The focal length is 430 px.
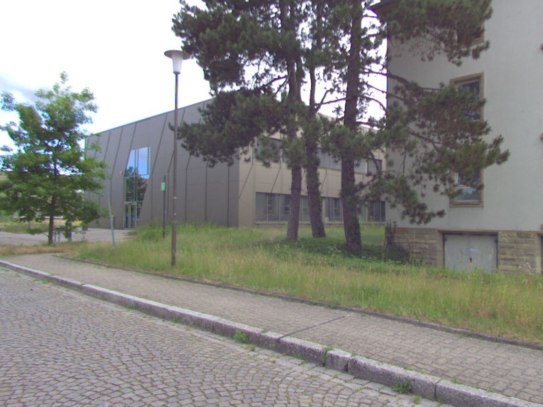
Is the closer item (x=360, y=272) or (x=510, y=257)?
(x=360, y=272)

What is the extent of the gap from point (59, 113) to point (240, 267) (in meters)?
15.0

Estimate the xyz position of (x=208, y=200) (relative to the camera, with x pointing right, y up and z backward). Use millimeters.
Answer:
(-4542, 207, -32386)

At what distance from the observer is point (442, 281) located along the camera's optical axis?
8.72 m

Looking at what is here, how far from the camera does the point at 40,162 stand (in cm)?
1853

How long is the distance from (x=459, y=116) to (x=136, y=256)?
1078 centimetres

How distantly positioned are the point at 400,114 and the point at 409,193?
94.5 inches

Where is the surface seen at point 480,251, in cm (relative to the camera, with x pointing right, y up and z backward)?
(916, -205, -1796)

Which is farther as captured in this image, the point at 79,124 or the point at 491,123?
the point at 79,124

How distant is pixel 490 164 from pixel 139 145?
33469 mm

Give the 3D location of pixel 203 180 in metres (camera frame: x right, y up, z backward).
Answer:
(-5.02, 1.70, -33.05)

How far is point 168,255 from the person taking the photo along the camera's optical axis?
38.3ft

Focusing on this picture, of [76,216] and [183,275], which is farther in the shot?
[76,216]

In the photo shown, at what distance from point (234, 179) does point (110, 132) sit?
2107 cm

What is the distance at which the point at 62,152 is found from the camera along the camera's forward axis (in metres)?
19.8

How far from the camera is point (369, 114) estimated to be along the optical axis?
13.7m

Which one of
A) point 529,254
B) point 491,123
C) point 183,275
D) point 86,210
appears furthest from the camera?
point 86,210

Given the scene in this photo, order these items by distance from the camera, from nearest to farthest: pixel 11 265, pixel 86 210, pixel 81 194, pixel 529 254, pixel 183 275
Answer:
pixel 183 275 < pixel 11 265 < pixel 529 254 < pixel 81 194 < pixel 86 210

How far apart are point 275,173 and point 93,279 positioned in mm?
22625

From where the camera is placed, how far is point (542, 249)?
16130 mm

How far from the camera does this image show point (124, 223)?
1669 inches

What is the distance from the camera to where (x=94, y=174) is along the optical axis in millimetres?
19057

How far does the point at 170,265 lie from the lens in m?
11.3
